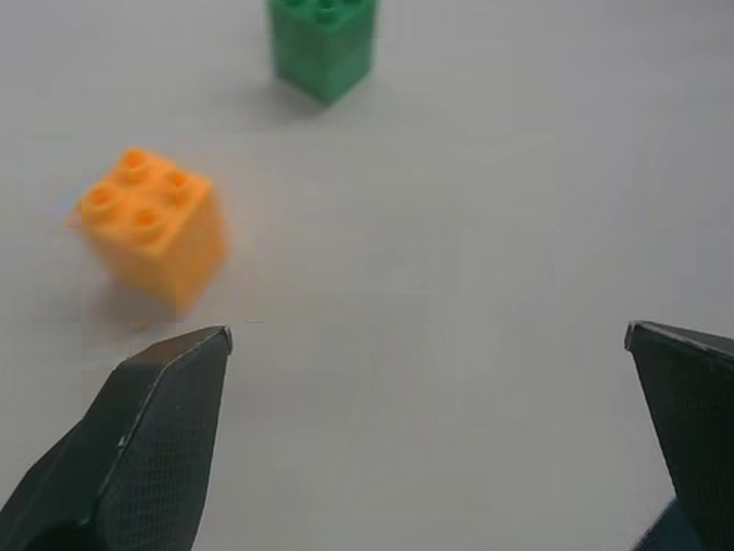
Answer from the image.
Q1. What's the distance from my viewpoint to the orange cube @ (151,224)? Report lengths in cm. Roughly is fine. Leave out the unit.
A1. 16

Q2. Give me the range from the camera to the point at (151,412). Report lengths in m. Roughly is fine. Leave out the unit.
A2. 0.07

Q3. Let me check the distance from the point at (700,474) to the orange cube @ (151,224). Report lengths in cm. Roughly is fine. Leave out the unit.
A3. 14

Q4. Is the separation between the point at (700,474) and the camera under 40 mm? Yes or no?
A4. No.

